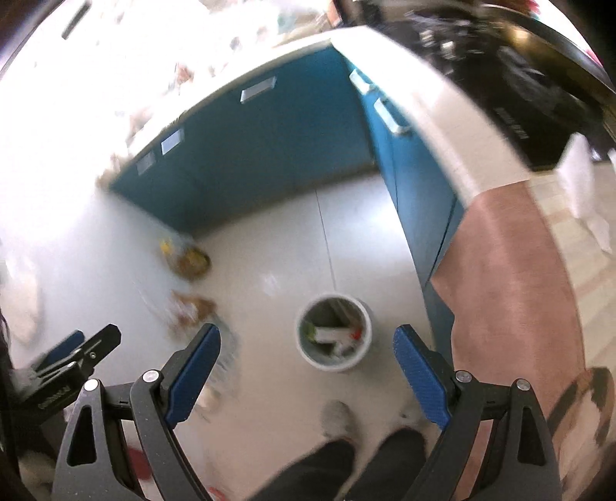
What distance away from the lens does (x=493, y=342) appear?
0.616ft

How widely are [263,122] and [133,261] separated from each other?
926 mm

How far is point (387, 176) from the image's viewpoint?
2.790 feet

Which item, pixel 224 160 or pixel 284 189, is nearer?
pixel 224 160

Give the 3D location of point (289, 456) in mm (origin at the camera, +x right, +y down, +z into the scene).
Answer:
(-78, 881, 810)

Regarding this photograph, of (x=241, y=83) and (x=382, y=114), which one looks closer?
(x=382, y=114)

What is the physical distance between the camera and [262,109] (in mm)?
738

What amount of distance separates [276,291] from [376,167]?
0.80 metres

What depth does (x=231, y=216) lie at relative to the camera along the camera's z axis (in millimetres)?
1341

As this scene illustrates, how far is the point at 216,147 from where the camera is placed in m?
0.87

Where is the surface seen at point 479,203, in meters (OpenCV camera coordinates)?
(0.184, -0.062, 0.199)

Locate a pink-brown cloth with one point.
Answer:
(512, 293)

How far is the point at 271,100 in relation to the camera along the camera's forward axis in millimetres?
710

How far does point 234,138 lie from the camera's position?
2.766 ft

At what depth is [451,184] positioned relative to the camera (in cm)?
25.0

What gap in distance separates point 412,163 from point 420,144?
0.386 ft

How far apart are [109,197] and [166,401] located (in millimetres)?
1321

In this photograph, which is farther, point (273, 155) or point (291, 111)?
point (273, 155)
